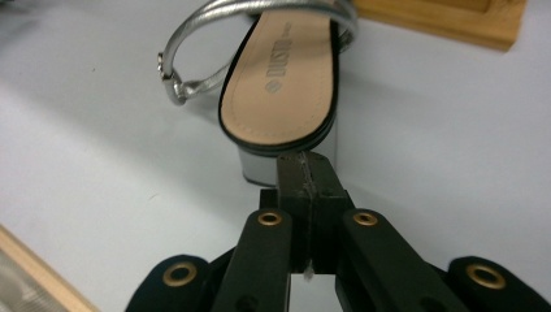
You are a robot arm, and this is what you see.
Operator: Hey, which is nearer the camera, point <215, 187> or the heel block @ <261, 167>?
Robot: The heel block @ <261, 167>
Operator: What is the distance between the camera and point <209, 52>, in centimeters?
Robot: 21.3 centimeters
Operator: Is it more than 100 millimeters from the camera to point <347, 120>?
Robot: Yes
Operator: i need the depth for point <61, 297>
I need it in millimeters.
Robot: 140 millimeters
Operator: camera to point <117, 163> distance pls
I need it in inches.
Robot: 6.9 inches
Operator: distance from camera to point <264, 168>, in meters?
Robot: 0.132 meters
